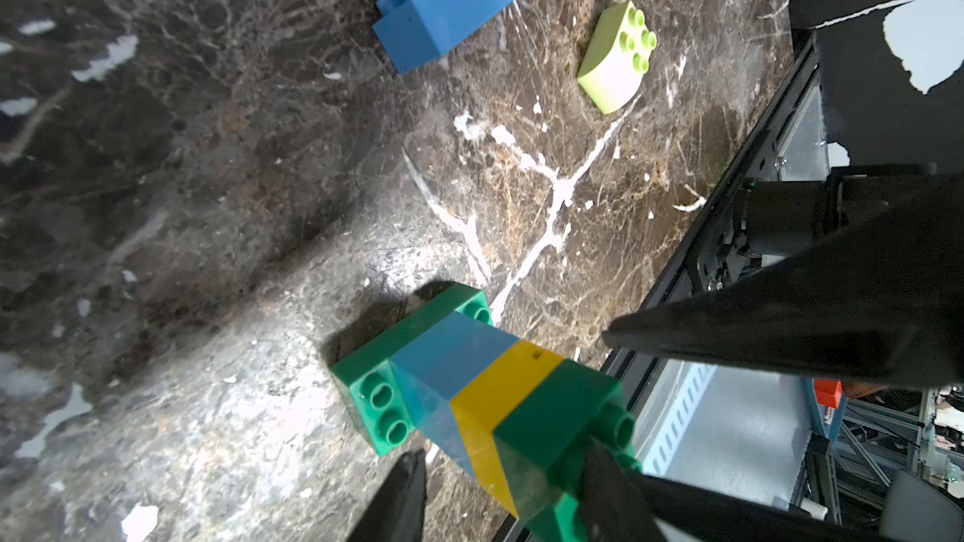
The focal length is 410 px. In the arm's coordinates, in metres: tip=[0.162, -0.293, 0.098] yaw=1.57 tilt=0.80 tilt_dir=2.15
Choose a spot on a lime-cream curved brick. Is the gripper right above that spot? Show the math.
Lime-cream curved brick: pixel (619, 56)
Going straight down, the gripper lands at: (374, 378)
Error right in the image ≈ 0.144 m
Error up in the image ≈ 0.134 m
Image right, in the arm's axes = (cos(yaw), sin(yaw)) = (cos(1.57), sin(1.57)) = (0.001, 1.000)
Image up, in the arm's axes = (-sin(yaw), cos(yaw)) = (-1.000, 0.001)
Move = error right × image right + error up × image up = 0.144 × (0.001, 1.000) + 0.134 × (-1.000, 0.001) = (-0.134, 0.144) m
New position = tip + move = (0.162, -0.293) + (-0.134, 0.144) = (0.028, -0.149) m
Distance to move = √((-0.134)² + 0.144²) = 0.197 m
Lined up (within 0.02 m)? 0.197 ≥ 0.02, so no
